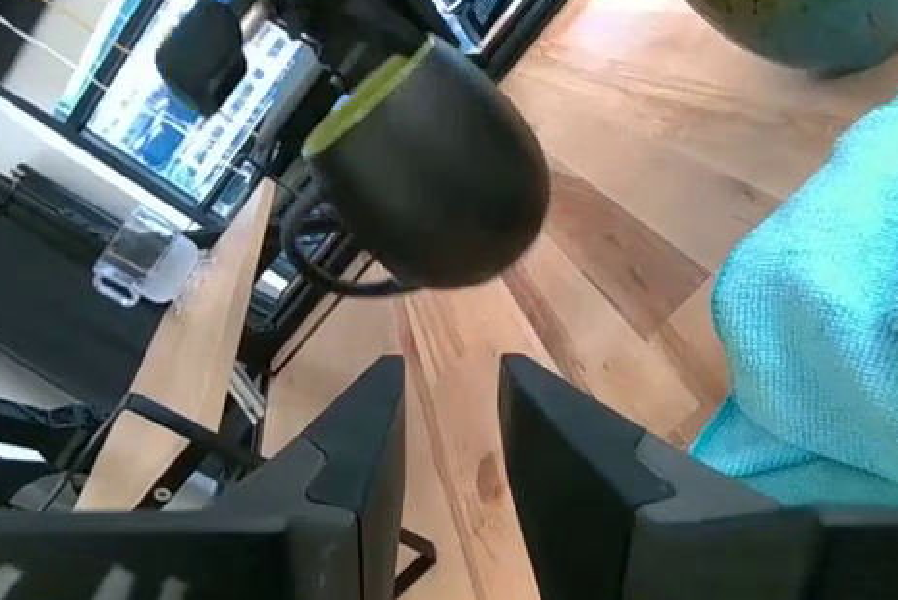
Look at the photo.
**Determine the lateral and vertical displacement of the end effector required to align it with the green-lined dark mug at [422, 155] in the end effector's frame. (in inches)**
0.0 inches to the left, 0.3 inches up

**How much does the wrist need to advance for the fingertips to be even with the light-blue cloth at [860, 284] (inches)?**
approx. 2.7 inches

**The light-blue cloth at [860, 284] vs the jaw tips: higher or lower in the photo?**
higher

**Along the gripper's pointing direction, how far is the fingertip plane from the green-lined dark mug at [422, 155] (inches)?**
approx. 7.3 inches

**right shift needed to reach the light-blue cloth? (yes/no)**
yes

